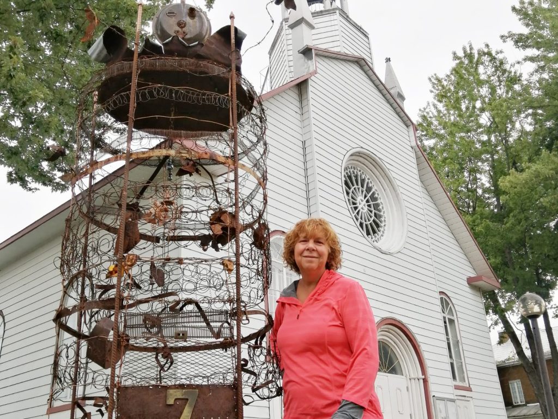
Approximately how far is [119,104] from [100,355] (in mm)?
2736

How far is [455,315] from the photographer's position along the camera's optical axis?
1435cm

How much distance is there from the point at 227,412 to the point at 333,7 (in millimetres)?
14609

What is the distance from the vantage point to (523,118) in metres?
19.4

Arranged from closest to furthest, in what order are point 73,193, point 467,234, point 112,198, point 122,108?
point 73,193, point 122,108, point 112,198, point 467,234

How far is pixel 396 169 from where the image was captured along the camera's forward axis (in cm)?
1356

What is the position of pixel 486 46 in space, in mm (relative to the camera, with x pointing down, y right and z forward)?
(-6003, 7647, 20750)

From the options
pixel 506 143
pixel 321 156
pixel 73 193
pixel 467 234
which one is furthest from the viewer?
pixel 506 143

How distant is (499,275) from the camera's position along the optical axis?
62.3 ft

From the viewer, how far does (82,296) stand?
4.90 m

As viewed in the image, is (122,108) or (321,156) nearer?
(122,108)

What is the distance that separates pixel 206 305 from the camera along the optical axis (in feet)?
25.6

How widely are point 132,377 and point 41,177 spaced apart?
4325 millimetres

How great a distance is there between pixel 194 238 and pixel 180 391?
2.10 meters

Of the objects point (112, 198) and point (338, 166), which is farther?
point (338, 166)

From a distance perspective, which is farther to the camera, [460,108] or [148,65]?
[460,108]

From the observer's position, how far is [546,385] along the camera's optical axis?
7.32 m

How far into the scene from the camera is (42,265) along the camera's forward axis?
10.8m

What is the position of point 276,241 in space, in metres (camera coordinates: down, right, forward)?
(0.55, -0.04, 9.54)

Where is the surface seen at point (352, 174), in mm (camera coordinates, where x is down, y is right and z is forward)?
(-764, 1630, 12453)

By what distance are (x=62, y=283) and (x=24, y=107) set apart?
362 cm

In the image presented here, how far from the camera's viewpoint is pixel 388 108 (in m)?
14.4

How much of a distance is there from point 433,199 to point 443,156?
6734 millimetres
